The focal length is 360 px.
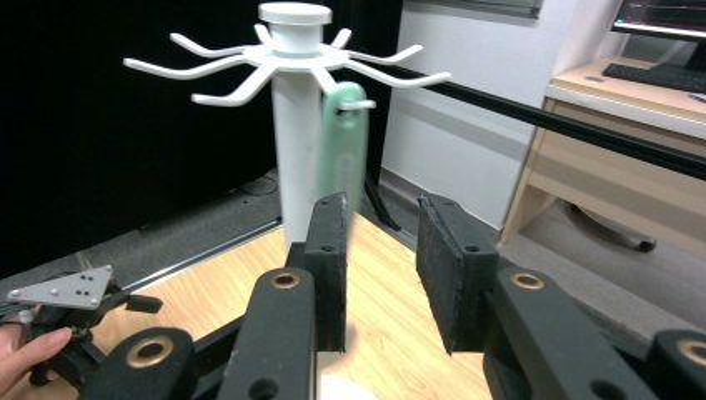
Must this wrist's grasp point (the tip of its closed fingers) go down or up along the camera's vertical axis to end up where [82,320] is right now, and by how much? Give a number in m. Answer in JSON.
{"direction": "down", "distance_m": 0.126}

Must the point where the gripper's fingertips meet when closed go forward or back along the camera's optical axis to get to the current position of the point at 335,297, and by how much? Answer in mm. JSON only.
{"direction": "back", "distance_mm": 36}

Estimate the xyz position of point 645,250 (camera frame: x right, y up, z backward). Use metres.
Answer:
(1.313, -0.230, -1.609)

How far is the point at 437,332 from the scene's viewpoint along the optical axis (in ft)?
1.723

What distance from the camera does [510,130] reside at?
1.385 metres

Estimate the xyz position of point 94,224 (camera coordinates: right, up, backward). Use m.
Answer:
(-0.941, -0.089, -1.308)

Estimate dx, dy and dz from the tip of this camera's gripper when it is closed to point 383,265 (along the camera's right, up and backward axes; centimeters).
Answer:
(4.6, -11.0, -52.4)

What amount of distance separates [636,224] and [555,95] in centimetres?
51.2

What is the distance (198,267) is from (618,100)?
1239 mm

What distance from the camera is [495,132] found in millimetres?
1433

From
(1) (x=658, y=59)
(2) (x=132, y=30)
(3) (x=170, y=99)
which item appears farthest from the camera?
(1) (x=658, y=59)

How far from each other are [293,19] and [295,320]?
0.102 metres

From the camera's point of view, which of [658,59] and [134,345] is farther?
[658,59]

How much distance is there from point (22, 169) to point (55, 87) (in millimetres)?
271

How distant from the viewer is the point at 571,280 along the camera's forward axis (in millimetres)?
1442

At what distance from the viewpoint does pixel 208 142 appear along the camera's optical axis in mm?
1466

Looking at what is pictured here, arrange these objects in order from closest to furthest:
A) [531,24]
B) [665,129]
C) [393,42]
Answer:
[665,129], [531,24], [393,42]

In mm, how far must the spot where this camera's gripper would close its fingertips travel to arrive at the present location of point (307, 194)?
59

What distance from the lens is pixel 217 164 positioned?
154.4cm

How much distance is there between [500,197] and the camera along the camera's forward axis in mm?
1530

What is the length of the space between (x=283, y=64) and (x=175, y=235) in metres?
1.611

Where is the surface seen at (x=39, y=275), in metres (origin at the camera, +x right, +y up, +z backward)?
(-1.144, -0.278, -1.312)

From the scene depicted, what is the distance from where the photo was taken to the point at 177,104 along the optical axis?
4.275ft

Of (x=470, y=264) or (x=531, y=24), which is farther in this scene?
(x=531, y=24)

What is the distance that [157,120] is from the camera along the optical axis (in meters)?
1.283

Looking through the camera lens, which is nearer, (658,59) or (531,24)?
(531,24)

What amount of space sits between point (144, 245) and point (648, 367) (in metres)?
1.693
